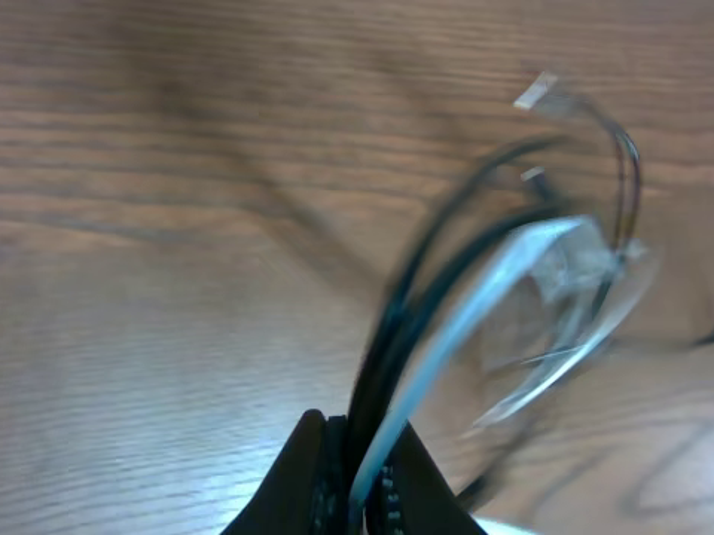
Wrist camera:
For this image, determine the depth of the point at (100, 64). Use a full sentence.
The point at (100, 64) lies at roughly 0.248 meters from the camera.
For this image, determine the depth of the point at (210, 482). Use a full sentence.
The point at (210, 482) lies at roughly 0.263 meters from the camera.
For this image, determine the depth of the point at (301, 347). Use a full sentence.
The point at (301, 347) lies at roughly 0.279 meters from the camera.
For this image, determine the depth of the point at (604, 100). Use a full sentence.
The point at (604, 100) lies at roughly 0.346 meters from the camera.
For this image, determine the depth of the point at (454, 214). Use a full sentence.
The point at (454, 214) lies at roughly 0.309 meters from the camera.
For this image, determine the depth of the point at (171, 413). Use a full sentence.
The point at (171, 413) lies at roughly 0.258 meters from the camera.
